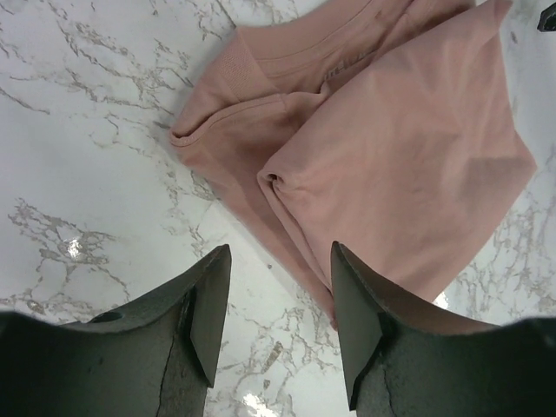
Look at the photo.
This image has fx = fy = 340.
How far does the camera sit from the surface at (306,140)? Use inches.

7.5 inches

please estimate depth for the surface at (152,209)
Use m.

0.198 meters

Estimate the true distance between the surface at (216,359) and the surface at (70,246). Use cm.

11.6 centimeters

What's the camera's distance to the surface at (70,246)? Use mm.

182 millimeters

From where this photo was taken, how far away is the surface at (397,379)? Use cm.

6.4 centimeters

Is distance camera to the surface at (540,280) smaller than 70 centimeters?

yes

